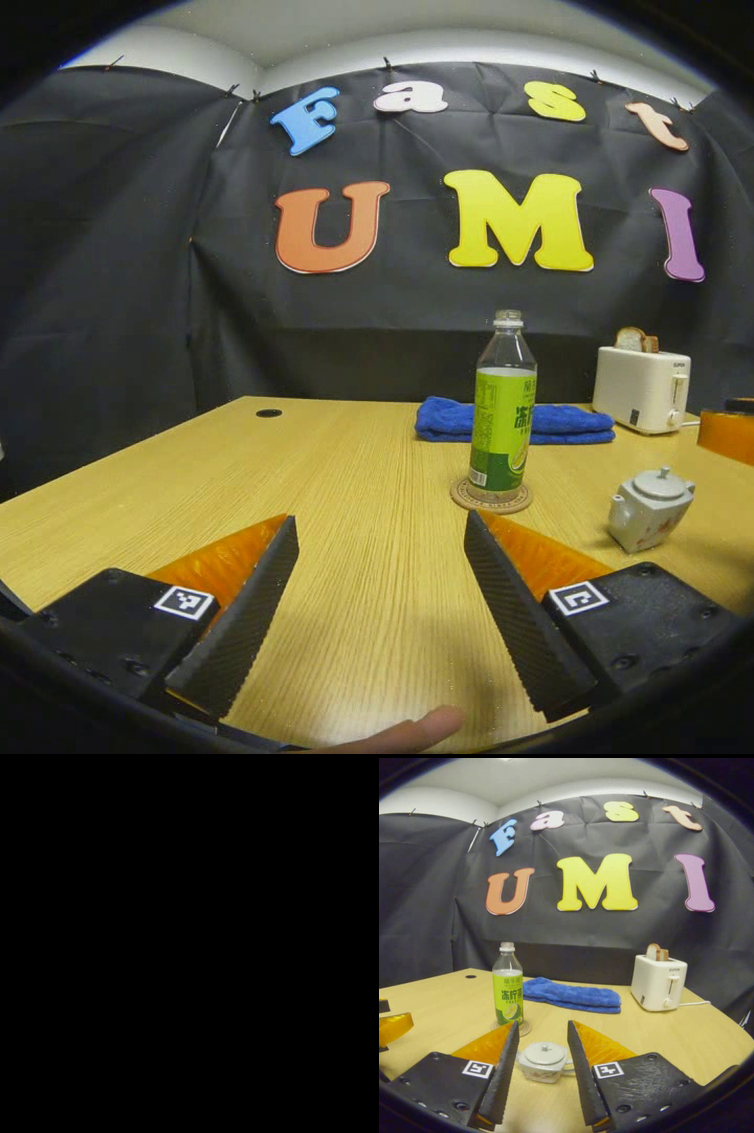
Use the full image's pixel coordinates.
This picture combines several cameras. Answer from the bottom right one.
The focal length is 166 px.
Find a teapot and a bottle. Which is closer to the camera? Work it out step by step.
Teapot: pixel (545, 1060), depth ≈ 16.5 cm
Bottle: pixel (508, 987), depth ≈ 30.0 cm
Comparison: 16.5 < 30.0
Answer: teapot
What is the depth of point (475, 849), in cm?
105.0
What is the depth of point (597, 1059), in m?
0.07
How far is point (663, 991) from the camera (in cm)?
36.8
